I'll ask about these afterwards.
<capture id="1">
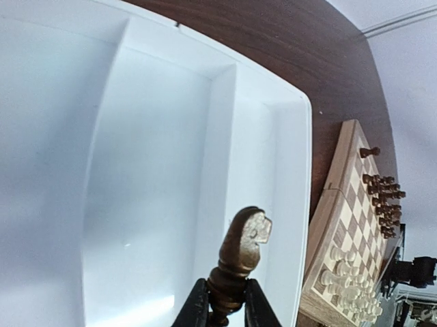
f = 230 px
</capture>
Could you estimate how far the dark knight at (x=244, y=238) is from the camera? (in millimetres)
About 84 millimeters
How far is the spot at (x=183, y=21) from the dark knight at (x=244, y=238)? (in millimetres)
About 183 millimeters
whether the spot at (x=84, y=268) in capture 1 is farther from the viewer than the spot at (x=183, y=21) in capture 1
No
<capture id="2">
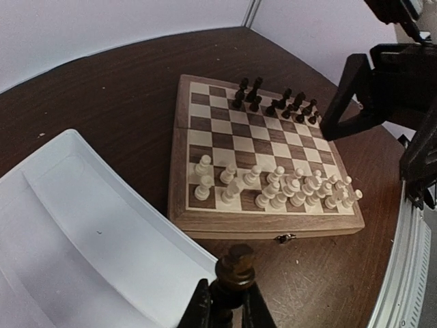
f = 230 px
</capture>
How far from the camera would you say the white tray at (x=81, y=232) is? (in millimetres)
About 211 millimeters
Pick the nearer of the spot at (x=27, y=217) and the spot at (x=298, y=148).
The spot at (x=27, y=217)
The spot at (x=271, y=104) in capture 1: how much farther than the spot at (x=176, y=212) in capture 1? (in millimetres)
About 58 millimeters
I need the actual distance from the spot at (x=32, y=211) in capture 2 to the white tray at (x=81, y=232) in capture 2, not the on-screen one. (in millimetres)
About 73 millimeters
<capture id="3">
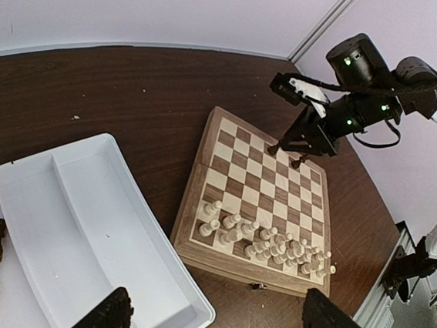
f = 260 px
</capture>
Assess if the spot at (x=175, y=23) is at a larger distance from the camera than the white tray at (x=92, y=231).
Yes
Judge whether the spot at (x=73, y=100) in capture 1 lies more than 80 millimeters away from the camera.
Yes
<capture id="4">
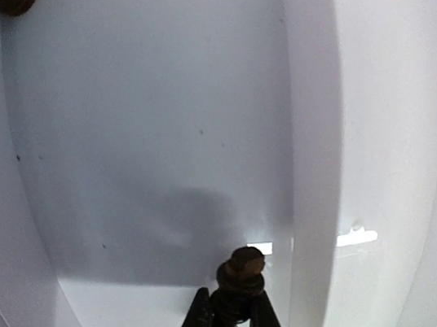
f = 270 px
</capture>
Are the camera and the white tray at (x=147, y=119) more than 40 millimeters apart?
Yes
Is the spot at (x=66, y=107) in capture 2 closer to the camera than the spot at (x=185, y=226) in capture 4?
No
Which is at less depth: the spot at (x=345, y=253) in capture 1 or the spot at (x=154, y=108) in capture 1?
The spot at (x=154, y=108) in capture 1
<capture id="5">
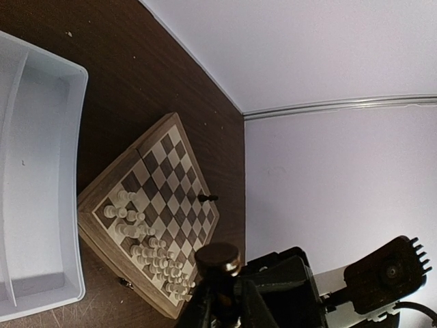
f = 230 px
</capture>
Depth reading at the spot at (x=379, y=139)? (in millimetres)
About 761 millimeters
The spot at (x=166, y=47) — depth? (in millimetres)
About 455 millimeters
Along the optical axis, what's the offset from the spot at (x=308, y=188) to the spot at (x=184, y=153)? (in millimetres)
About -388 millimeters
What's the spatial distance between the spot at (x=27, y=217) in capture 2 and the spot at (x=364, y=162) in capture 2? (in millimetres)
About 595 millimeters
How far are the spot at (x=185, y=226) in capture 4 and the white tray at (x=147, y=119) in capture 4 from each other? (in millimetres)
About 40 millimeters
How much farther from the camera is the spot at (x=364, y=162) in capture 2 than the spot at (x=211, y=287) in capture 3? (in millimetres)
120 millimeters
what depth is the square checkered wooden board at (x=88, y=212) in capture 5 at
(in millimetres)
About 243 millimeters
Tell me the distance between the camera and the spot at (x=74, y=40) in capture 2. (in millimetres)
About 362 millimeters
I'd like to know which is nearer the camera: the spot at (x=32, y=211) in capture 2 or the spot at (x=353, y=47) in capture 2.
The spot at (x=32, y=211) in capture 2
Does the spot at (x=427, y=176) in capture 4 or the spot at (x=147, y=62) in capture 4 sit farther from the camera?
The spot at (x=427, y=176) in capture 4
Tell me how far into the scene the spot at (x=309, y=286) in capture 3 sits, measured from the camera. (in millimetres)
About 369 millimeters
